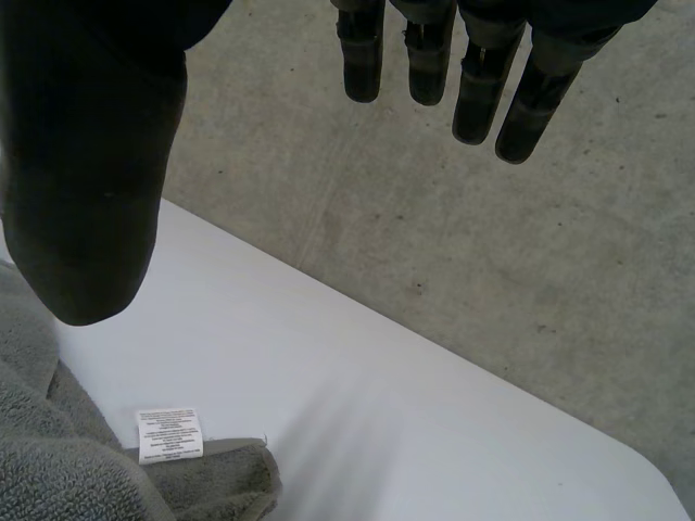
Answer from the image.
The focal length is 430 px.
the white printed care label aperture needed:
4.4 centimeters
